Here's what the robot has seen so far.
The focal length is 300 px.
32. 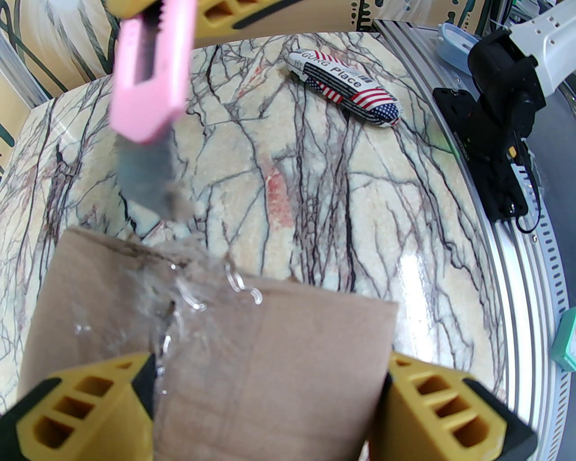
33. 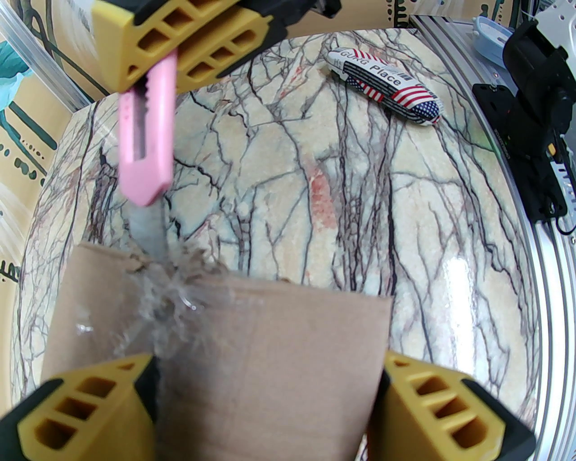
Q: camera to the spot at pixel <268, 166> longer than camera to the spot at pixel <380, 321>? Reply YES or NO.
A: YES.
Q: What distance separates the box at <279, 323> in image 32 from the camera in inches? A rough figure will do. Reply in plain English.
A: It's about 3 inches away.
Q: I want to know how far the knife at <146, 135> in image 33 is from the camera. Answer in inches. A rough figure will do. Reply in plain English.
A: It's 4 inches away.
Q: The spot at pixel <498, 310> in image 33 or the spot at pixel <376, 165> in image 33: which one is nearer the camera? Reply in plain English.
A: I'd say the spot at pixel <498, 310> in image 33.
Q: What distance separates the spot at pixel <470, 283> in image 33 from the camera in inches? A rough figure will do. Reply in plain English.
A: 8 inches.
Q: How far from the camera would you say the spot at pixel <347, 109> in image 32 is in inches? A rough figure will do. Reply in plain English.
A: The camera is 13 inches from the spot at pixel <347, 109> in image 32.
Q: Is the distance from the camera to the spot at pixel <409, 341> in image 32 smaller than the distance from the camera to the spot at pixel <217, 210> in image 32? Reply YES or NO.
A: YES.
